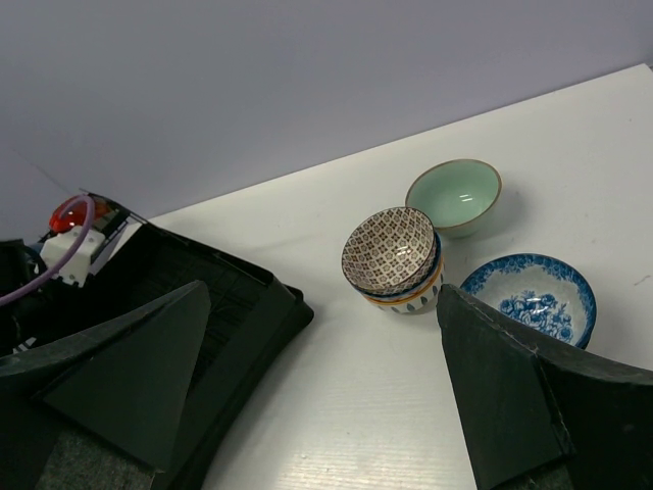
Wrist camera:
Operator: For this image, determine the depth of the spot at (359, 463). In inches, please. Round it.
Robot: Approximately 16 in.
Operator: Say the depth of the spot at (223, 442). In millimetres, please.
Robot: Maybe 503 mm.
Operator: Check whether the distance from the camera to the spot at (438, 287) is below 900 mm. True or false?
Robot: True
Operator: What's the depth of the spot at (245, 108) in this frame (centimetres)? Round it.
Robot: Roughly 71 cm from the viewpoint.
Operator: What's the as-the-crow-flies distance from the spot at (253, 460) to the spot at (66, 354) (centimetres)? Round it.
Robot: Close to 46 cm.
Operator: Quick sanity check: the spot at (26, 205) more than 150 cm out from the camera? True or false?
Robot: False
